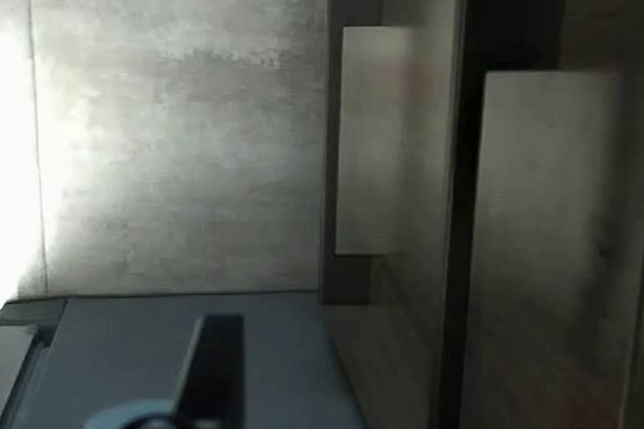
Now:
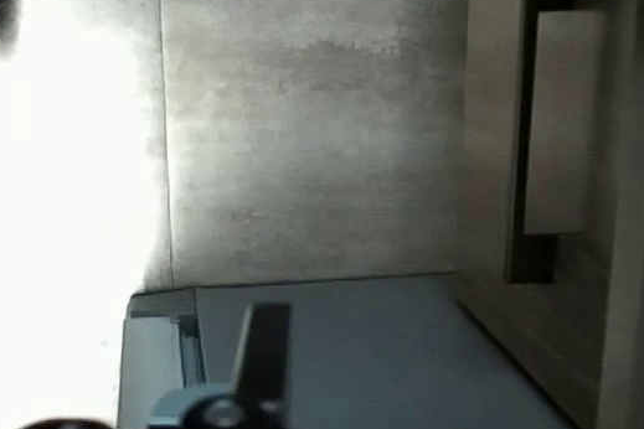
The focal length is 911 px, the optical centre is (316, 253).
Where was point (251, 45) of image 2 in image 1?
[125, 53]
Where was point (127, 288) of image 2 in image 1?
[2, 297]
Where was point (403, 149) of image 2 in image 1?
[286, 162]
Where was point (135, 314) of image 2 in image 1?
[1, 322]
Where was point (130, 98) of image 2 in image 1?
[2, 104]
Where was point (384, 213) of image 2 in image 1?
[266, 228]
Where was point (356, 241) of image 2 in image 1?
[238, 255]
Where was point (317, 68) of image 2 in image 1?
[194, 79]
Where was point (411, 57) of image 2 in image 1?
[292, 70]
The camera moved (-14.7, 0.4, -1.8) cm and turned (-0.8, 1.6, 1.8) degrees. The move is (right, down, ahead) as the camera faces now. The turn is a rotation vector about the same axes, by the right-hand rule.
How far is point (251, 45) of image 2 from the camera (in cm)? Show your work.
In image 1: (125, 53)
Lens distortion: small
With the camera's turn undone = (125, 53) rotated by (0.8, -1.6, -1.8) degrees = (91, 45)
Shift in x = 91 − 251 = -160 px
Pixels from centre = 91 − 316 = -225 px
Depth = (focal length × move right − pixels from centre × move ahead) / shift = (911 × (-14.7) − (-225) × (-1.8)) / (-160) = (-13391.7 − 405) / (-160) = -13796.7 / (-160) = 86.2 cm
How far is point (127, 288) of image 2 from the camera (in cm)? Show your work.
In image 1: (2, 297)
Lens distortion: small
With the camera's turn undone = (2, 297) rotated by (0.8, -1.6, -1.8) degrees = (-25, 295)
Shift in x = -25 − 127 = -152 px
Pixels from centre = -25 − 316 = -341 px
Depth = (focal length × move right − pixels from centre × move ahead) / shift = (911 × (-14.7) − (-341) × (-1.8)) / (-152) = (-13391.7 − 613.8) / (-152) = -14005.5 / (-152) = 92.1 cm
